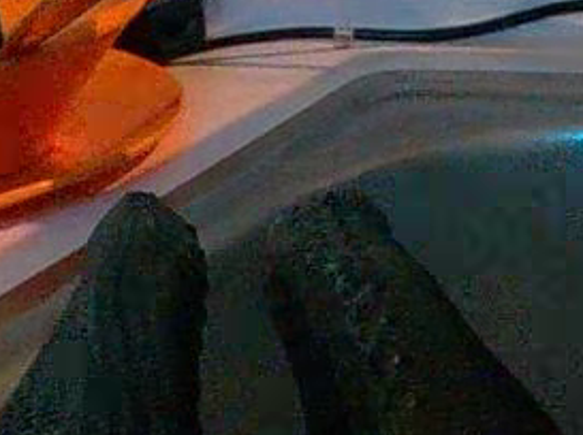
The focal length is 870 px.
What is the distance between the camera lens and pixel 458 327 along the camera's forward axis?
0.076 m

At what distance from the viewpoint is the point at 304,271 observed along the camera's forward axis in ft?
0.287

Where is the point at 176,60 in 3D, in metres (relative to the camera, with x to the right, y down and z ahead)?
(-0.064, -0.087, 0.465)

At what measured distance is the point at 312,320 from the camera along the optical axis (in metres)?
0.082

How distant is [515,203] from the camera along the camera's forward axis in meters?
0.317

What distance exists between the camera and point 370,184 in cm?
31.2

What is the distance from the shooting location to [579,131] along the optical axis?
30.9 centimetres

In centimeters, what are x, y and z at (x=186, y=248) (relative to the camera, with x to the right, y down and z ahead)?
(-1.2, 0.3, 9.5)

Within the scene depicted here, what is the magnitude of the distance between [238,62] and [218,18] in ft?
0.170

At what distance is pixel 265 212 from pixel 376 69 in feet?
0.465

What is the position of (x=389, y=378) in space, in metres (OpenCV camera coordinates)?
(0.008, 0.013, 0.070)

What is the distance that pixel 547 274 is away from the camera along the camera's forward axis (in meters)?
0.321

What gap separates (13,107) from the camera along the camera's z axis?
297 millimetres

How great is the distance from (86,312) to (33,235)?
0.733ft

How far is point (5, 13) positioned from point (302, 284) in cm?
34.9

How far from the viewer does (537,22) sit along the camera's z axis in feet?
1.292
